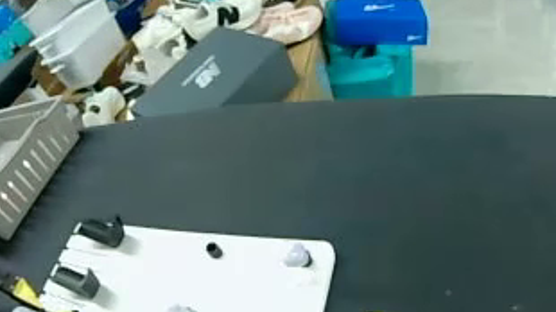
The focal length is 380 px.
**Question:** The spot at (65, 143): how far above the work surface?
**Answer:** around 0.015 m

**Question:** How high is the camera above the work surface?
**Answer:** around 0.264 m

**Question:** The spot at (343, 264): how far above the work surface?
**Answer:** around 0.000 m

